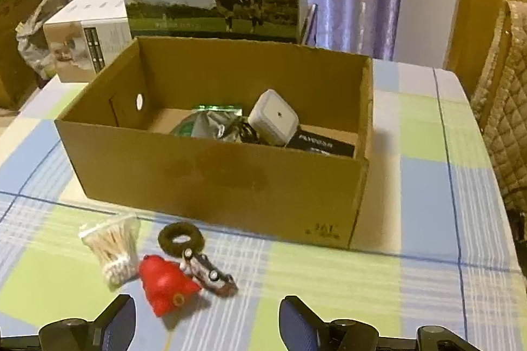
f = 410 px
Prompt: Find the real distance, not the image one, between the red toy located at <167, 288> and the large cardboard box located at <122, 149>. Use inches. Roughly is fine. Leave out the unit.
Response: 6

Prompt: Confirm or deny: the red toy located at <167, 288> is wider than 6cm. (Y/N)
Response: N

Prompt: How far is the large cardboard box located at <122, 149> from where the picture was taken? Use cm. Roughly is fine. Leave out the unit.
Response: 41

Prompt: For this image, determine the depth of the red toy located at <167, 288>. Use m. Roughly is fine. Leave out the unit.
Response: 0.37

